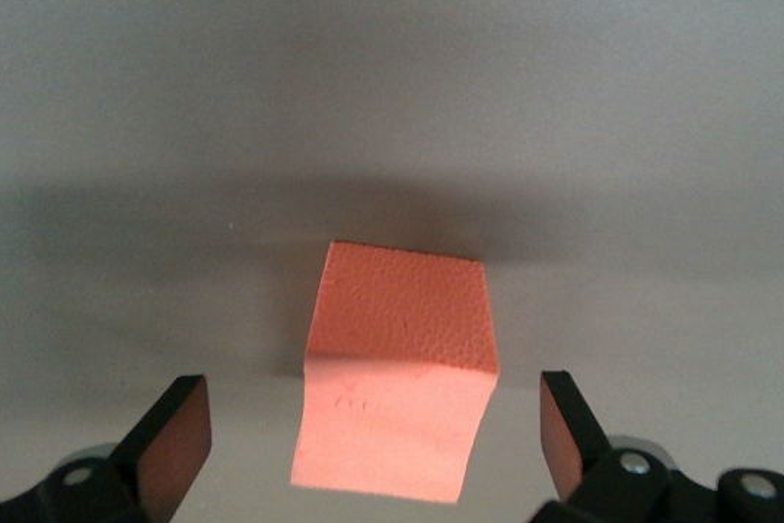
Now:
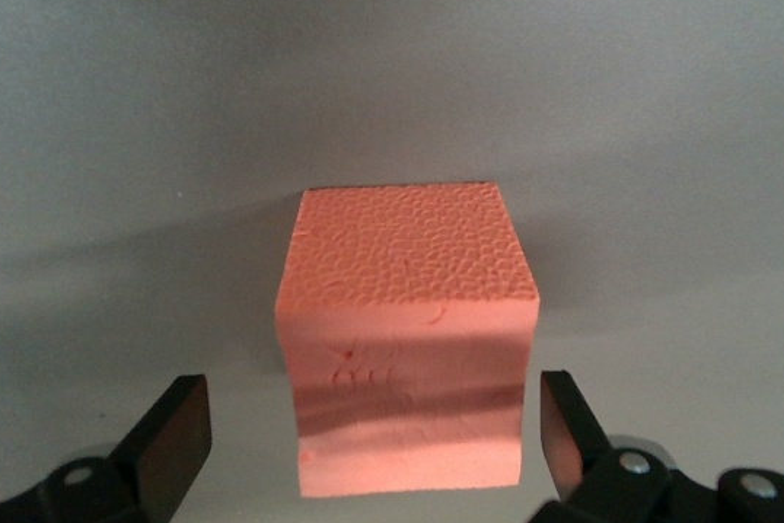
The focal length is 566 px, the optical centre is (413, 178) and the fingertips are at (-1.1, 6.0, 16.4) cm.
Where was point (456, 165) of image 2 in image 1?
[454, 243]
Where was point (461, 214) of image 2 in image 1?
[451, 288]
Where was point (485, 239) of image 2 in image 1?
[467, 315]
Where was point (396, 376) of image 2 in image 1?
[382, 409]
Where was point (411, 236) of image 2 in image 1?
[411, 301]
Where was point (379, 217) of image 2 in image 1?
[388, 279]
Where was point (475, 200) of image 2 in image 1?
[464, 277]
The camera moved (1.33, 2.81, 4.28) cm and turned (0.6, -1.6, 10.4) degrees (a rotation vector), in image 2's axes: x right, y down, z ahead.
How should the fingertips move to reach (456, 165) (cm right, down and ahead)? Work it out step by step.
In image 1: (454, 243)
Lens distortion: small
Without the rotation = (454, 243) rotated by (-0.6, 1.6, -10.4) degrees = (482, 239)
Shift in y = 239 - 165 = 74 px
Pixels from centre = 239 - 178 = 61 px
Depth = (focal length · move down - pixels from centre · move ahead) / shift = (566 · 2.81 - 61 · 4.28) / 74 = (1590.46 - 261.08) / 74 = 1329.38 / 74 = 18.0 cm
Right of the camera = (x - centre x) · depth / focal length = (456 - 413) · 18.0 / 566 = 1.4 cm
Down from the camera = (y - centre y) · depth / focal length = (165 - 178) · 18.0 / 566 = -0.4 cm
Offset = (right, down, depth) - fingertips = (1.4, -0.4, 18.0) - (-1.1, 6.0, 16.4) = (2.5, -6.4, 1.6) cm
Between the fingers? no
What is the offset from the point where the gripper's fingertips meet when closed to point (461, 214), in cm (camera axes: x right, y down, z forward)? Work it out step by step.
In image 1: (451, 288)
Lens distortion: small
Without the rotation = (451, 288) rotated by (-0.6, 1.6, -10.4) degrees = (487, 284)
Shift in y = 284 - 214 = 70 px
Pixels from centre = 284 - 178 = 106 px
Depth = (focal length · move down - pixels from centre · move ahead) / shift = (566 · 2.81 - 106 · 4.28) / 70 = (1590.46 - 453.68) / 70 = 1136.78 / 70 = 16.2 cm
Right of the camera = (x - centre x) · depth / focal length = (461 - 413) · 16.2 / 566 = 1.4 cm
Down from the camera = (y - centre y) · depth / focal length = (214 - 178) · 16.2 / 566 = 1.0 cm
Offset = (right, down, depth) - fingertips = (1.4, 1.0, 16.2) - (-1.1, 6.0, 16.4) = (2.5, -5.0, -0.2) cm
Between the fingers? no
